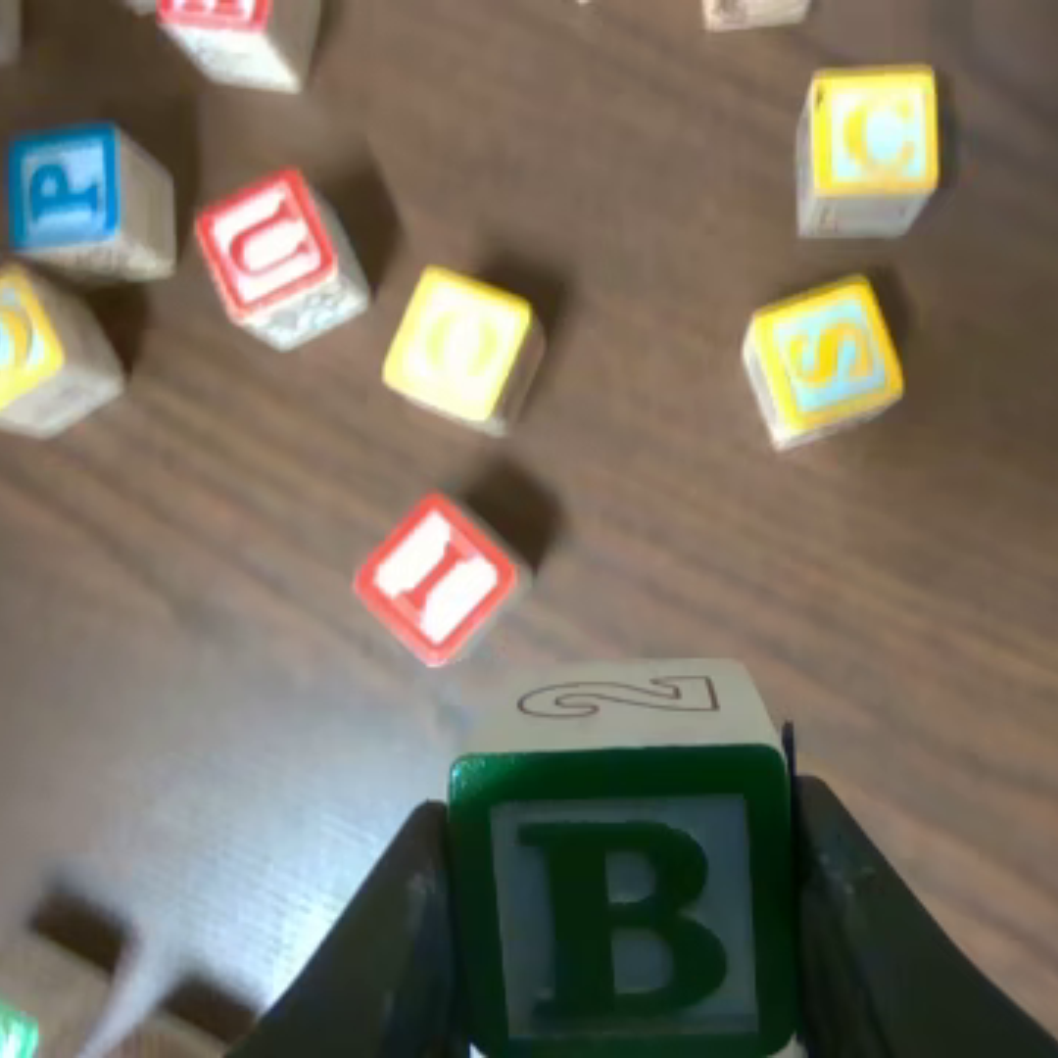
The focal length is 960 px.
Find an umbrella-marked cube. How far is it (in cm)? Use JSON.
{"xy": [89, 189], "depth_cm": 24.7}
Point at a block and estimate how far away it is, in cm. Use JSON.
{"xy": [618, 797], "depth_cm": 8.1}
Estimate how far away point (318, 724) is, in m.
0.26
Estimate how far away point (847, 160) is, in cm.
23.1
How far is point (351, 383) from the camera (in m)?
0.27
